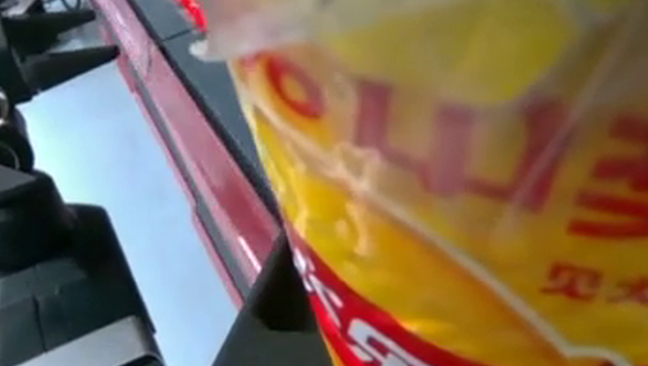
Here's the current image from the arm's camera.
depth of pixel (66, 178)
approximately 7.3 feet
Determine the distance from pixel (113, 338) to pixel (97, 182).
approximately 5.7 feet
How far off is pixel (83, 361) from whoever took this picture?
approximately 1.6 feet
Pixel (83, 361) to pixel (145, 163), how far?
approximately 5.6 feet
